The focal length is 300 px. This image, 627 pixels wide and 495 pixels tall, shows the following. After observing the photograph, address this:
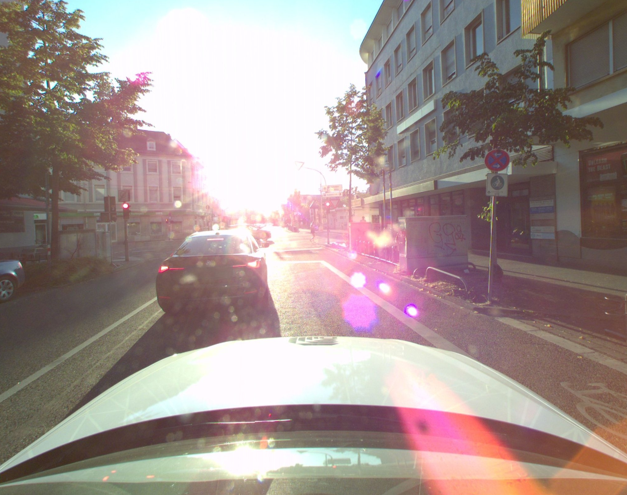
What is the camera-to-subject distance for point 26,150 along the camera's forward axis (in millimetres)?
9076

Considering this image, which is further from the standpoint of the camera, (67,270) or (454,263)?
(67,270)

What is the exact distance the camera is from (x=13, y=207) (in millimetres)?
10297

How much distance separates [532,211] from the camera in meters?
10.2

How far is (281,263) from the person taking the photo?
11988 millimetres

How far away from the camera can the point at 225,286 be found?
4.70 m

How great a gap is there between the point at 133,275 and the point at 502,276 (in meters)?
11.5

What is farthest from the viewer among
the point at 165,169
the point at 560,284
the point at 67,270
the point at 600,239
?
the point at 165,169

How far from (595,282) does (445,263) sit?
3.28 metres

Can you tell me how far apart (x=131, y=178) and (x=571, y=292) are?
4273cm

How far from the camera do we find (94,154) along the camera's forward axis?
31.0 ft

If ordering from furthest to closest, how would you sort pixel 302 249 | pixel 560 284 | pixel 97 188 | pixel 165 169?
1. pixel 165 169
2. pixel 97 188
3. pixel 302 249
4. pixel 560 284

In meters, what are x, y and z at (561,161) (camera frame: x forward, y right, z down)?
(9.11, 7.58, -2.62)

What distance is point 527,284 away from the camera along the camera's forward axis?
674 cm

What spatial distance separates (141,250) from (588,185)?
25.4 metres

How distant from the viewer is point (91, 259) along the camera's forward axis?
10558 millimetres

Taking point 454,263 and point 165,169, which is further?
point 165,169

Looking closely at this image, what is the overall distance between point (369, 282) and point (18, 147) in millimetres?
11320

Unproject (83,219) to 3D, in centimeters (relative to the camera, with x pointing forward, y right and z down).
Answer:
(3451, -2707, -328)

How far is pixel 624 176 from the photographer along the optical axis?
298 inches

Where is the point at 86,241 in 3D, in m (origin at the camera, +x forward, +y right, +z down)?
(11.94, -9.18, -0.27)

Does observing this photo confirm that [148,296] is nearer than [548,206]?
Yes

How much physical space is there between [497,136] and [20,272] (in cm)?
1158
